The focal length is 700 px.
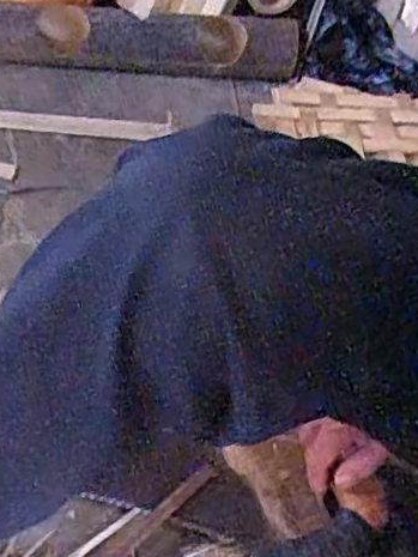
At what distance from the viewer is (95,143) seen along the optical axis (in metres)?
0.855

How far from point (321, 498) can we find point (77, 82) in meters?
0.620

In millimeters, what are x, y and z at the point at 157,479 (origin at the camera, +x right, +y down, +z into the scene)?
(-44, 168, 584)

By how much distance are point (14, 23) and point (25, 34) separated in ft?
0.061

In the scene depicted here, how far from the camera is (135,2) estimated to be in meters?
0.989

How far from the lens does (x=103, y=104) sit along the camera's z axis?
0.911 meters

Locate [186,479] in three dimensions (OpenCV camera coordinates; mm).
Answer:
(-20, 169, 588)

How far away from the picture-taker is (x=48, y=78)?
91.7 cm

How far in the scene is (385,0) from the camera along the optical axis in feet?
3.084

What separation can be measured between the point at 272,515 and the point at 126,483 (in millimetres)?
122

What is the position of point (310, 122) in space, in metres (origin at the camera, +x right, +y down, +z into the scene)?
(0.122, -0.189, 0.858)

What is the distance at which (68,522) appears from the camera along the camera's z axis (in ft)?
1.865

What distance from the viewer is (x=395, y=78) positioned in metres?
0.940

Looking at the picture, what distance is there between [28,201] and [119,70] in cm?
24.6

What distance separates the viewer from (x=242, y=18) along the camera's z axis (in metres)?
0.967

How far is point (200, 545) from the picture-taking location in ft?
1.856
